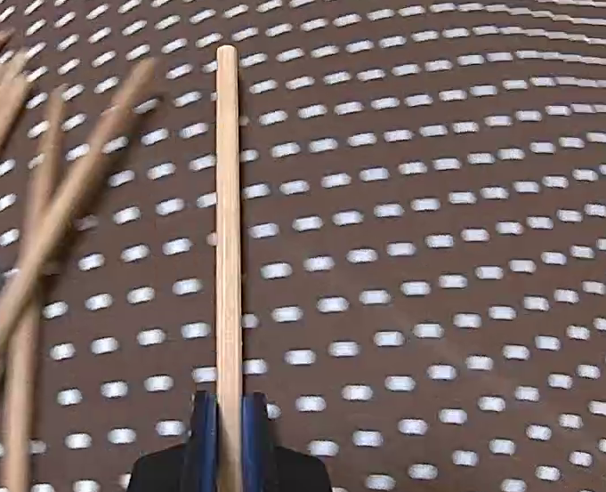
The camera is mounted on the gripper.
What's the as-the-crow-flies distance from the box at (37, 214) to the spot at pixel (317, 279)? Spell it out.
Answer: can't see any box
